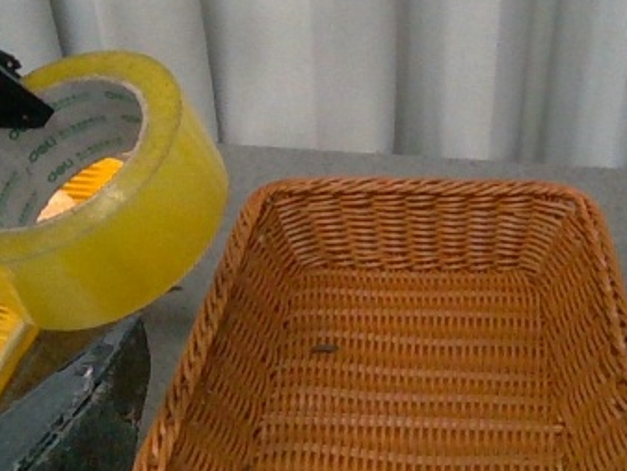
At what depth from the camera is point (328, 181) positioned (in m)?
0.532

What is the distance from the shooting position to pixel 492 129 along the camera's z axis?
66.7 cm

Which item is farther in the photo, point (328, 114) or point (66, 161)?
point (328, 114)

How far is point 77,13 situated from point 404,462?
1.658 ft

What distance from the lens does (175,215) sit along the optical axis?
298mm

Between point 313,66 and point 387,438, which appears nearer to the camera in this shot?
point 387,438

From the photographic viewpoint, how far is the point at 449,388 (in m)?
0.444

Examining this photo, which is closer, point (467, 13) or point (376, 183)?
point (376, 183)

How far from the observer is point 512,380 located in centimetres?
44.4

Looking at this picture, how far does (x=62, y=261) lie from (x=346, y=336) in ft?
0.775

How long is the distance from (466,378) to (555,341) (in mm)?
62

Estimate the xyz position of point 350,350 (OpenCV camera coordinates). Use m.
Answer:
(0.024, 0.071, 0.472)

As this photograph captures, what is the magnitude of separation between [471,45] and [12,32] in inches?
16.24

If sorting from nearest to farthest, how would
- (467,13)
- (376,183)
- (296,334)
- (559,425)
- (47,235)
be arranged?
(47,235) < (559,425) < (296,334) < (376,183) < (467,13)

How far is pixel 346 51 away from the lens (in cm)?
64.2

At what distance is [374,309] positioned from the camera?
0.500 meters

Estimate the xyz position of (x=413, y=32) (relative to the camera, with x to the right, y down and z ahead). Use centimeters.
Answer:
(9.0, -18.2, 64.8)

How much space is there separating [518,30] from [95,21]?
14.96 inches

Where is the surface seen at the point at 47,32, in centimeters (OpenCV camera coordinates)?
(-24.6, -18.9, 69.4)

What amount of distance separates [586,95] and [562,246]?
0.698ft

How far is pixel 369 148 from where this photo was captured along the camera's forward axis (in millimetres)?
706

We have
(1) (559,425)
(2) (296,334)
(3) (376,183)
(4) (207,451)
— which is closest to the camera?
(4) (207,451)

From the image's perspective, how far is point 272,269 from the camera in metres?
0.511
